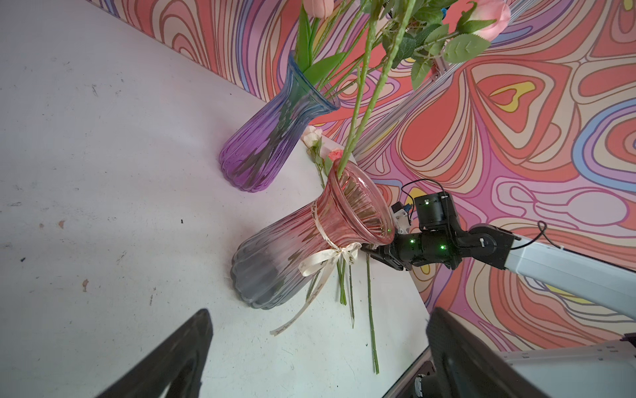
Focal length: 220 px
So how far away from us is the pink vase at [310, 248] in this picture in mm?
Approximately 244 mm.
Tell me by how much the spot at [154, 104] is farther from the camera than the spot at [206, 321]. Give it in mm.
Approximately 282 mm.
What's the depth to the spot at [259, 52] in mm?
Approximately 592 mm.
